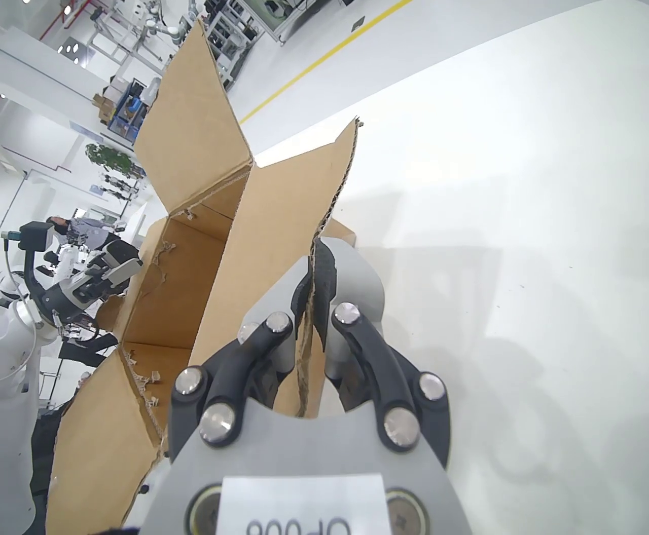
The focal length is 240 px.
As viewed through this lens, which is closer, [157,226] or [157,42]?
[157,226]

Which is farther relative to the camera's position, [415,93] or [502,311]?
[415,93]

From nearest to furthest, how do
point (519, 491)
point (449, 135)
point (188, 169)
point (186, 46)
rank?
1. point (519, 491)
2. point (186, 46)
3. point (449, 135)
4. point (188, 169)

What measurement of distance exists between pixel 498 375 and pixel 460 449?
6.3 cm

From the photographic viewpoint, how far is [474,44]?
0.99 m

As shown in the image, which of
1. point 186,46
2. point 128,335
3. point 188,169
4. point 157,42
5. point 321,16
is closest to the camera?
point 186,46

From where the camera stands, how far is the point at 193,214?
37.8 cm

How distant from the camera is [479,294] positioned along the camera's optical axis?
0.20m

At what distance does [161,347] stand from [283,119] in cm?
229.2

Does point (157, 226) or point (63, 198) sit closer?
point (157, 226)

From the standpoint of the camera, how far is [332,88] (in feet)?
5.71

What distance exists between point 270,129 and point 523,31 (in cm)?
241.6

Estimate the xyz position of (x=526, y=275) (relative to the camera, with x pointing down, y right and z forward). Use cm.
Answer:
(1.1, 16.8, 17.9)

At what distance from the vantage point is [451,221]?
0.770ft

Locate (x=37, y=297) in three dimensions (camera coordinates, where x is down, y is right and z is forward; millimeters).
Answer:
(51, -395, 332)

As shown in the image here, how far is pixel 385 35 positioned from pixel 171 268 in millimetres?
1989

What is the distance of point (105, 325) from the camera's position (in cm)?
43.1

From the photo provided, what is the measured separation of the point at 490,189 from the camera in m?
0.22

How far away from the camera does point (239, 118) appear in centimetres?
325.4

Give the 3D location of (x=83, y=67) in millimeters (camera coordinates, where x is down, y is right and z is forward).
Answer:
(-3653, -4239, 4130)

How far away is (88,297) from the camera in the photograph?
1.149ft

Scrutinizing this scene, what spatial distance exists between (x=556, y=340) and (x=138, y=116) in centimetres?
660.5

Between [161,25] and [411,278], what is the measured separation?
5.86m
